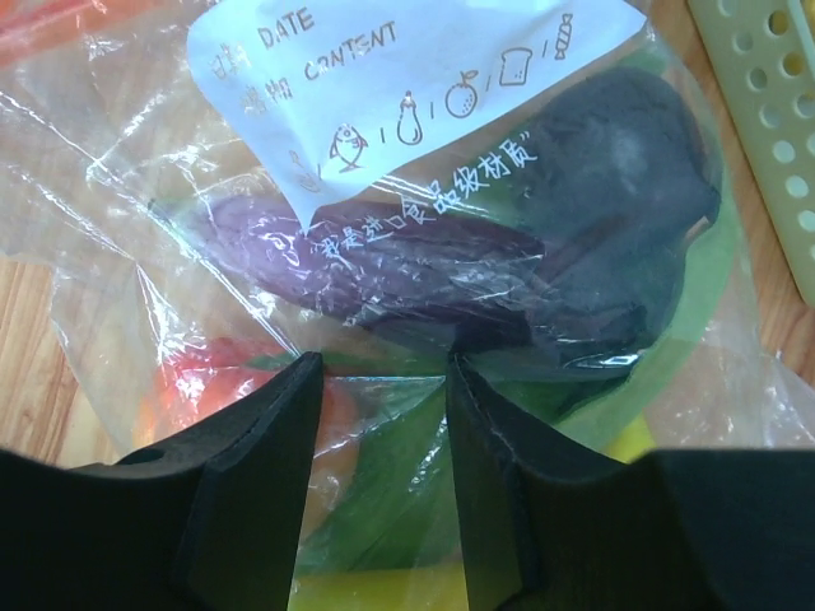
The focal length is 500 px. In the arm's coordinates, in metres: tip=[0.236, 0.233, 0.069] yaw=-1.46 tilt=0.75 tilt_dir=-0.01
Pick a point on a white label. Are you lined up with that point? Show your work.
White label: pixel (340, 92)
Spot straight below the gripper: (382, 367)
Offset right in the image ≈ -0.011 m
Offset up in the image ≈ 0.072 m
Image right, in the arm's axes = (cos(yaw), sin(yaw)) = (cos(-1.46), sin(-1.46)) = (0.111, -0.994)
Image up, in the arm's axes = (-sin(yaw), cos(yaw)) = (0.994, 0.111)
Move = offset right × image right + offset up × image up = -0.011 × (0.111, -0.994) + 0.072 × (0.994, 0.111) = (0.070, 0.019) m
Goal = tip + move = (0.236, 0.233) + (0.070, 0.019) = (0.306, 0.252) m
Distance to move = √(0.070² + 0.019²) = 0.073 m
Lined up (within 0.02 m)? 0.073 ≥ 0.02, so no
